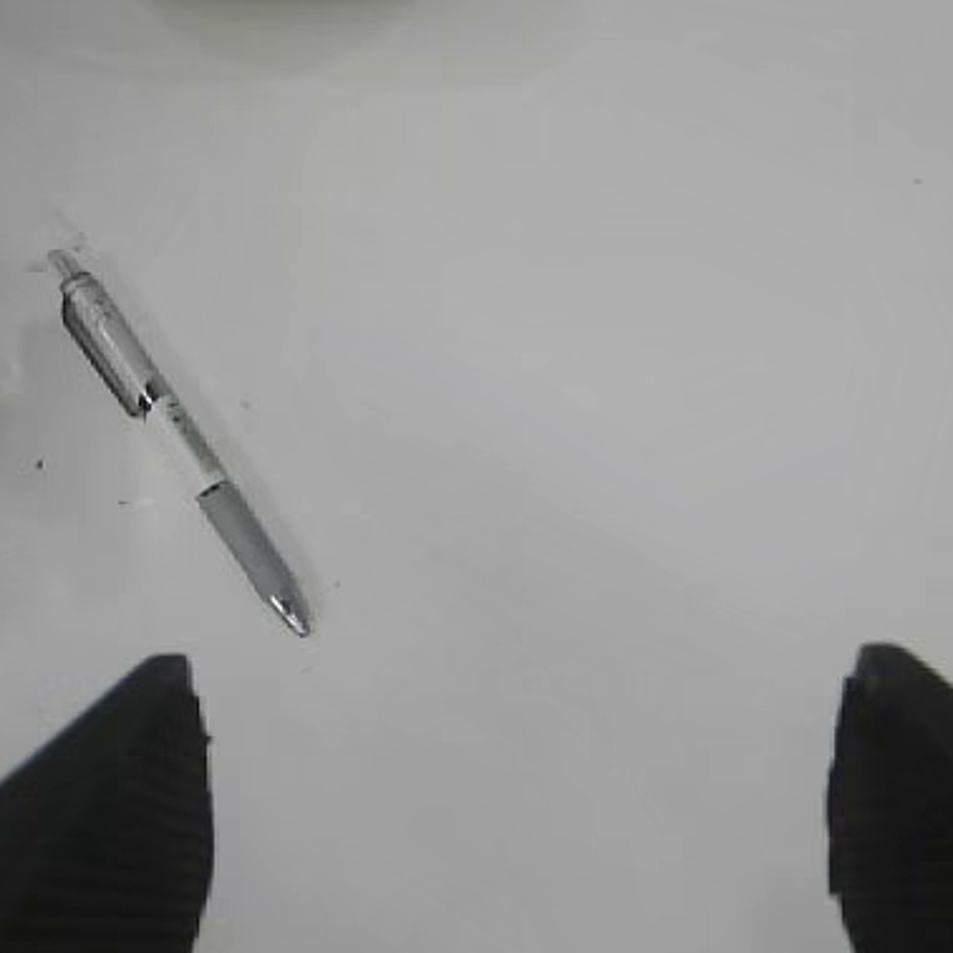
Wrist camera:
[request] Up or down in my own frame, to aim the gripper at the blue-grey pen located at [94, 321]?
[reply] down
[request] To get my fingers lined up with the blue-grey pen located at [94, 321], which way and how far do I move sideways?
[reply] 13.1 centimeters to the left
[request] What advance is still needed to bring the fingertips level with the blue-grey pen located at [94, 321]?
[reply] roughly 28.4 centimeters
